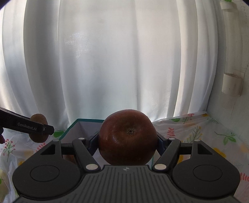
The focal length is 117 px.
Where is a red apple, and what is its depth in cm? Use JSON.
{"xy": [128, 139], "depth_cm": 9.5}
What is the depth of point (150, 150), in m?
0.099
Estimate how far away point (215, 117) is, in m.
0.491
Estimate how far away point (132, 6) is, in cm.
29.4
